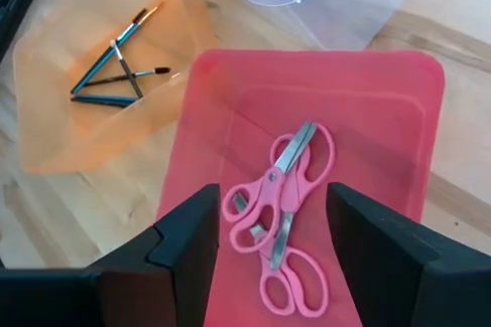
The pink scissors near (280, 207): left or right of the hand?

right

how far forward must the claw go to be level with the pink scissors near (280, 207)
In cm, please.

14.7 centimeters

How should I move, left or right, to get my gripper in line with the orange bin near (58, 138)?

left

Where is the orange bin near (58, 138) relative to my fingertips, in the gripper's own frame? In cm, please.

left: 24.9 centimeters, down: 8.1 centimeters and forward: 29.0 centimeters

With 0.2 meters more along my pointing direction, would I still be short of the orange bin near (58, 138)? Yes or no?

yes

